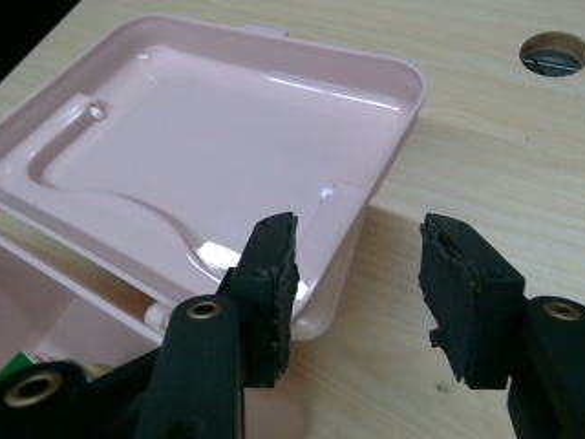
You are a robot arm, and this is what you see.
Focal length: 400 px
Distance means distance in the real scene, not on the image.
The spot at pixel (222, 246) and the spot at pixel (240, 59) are 12.8 centimetres apart.
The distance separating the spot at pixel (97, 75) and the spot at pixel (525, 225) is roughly 29.3 centimetres.
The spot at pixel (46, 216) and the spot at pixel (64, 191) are 1.8 centimetres apart.
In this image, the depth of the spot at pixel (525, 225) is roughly 24.2 centimetres.
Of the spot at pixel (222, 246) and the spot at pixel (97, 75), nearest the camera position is the spot at pixel (222, 246).
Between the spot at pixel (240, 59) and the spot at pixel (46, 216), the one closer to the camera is the spot at pixel (46, 216).
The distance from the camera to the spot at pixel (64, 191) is 23.1 centimetres.
